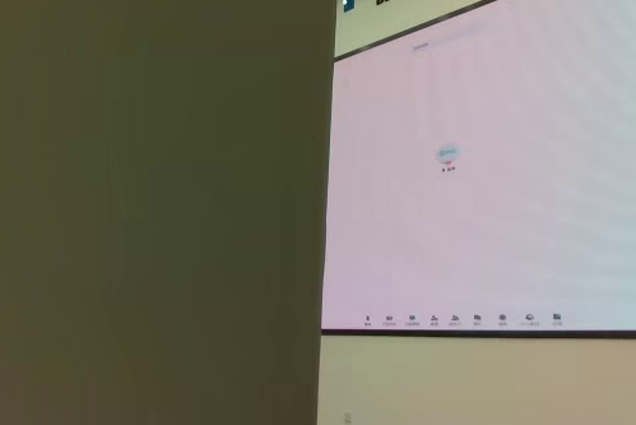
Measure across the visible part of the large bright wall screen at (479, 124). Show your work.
Actual size: about 195.4 cm
Opposite edges: (479, 8), (479, 331)
Size in the image = 331 - 8 = 323 px
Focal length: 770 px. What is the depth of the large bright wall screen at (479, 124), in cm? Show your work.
Depth = focal length * actual size / size in the image = 770 * 195.4 / 323 = 465.8 cm
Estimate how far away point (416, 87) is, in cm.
485.6
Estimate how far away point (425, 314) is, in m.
5.03
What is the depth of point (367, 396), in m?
5.49
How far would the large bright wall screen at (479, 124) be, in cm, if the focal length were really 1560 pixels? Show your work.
Depth = focal length * actual size / size in the image = 1560 * 195.4 / 323 = 943.7 cm
